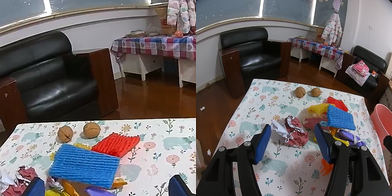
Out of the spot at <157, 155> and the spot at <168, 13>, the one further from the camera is the spot at <168, 13>.
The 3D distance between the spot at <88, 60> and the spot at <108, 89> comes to 28 cm.
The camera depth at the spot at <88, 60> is 129 cm.
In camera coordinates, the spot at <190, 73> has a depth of 162 cm.
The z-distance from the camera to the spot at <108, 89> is 141 cm.
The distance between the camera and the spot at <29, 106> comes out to 112 cm.
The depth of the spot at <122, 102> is 169 cm.
